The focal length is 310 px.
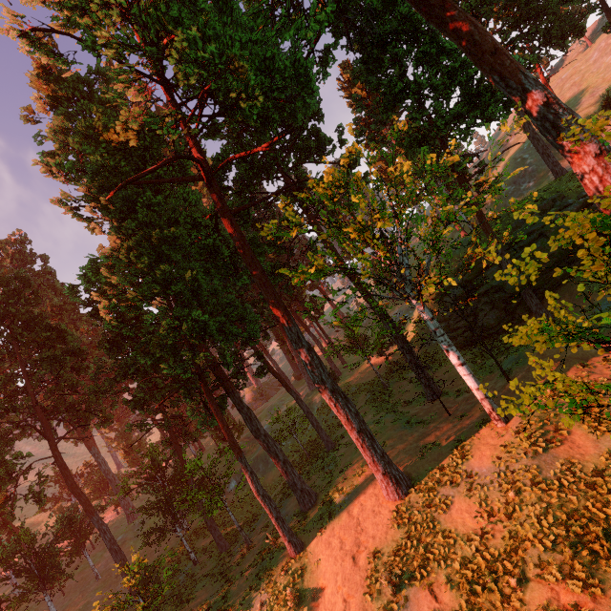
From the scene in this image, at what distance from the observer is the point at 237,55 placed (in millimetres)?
12508

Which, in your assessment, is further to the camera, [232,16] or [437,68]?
[437,68]

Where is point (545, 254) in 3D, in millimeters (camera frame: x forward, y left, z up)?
(4164, -3273, 696)

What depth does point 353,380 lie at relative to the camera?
38.3 meters

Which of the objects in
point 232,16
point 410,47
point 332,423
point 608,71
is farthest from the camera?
point 608,71

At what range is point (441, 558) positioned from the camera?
1183 centimetres

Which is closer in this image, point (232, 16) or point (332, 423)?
point (232, 16)

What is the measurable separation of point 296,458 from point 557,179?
3593 cm

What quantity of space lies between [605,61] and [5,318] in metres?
82.9

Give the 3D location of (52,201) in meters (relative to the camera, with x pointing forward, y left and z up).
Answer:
(17.62, 14.57, 5.98)

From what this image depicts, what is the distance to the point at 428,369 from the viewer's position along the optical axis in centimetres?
2764

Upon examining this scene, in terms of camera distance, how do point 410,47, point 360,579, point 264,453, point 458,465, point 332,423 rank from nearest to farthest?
point 360,579
point 458,465
point 410,47
point 332,423
point 264,453

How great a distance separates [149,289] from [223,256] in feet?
16.4

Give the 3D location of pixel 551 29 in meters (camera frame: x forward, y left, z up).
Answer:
(31.66, -25.47, 28.64)

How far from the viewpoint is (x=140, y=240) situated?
17.7 meters

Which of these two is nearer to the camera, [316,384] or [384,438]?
[316,384]

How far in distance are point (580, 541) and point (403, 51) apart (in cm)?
2707

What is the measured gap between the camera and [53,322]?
44.8m

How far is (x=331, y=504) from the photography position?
1852cm

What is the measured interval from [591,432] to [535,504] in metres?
4.10

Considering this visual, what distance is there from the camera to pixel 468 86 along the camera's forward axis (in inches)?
808

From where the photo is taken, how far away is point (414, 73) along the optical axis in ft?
64.5

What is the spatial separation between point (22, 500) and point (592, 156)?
10730cm
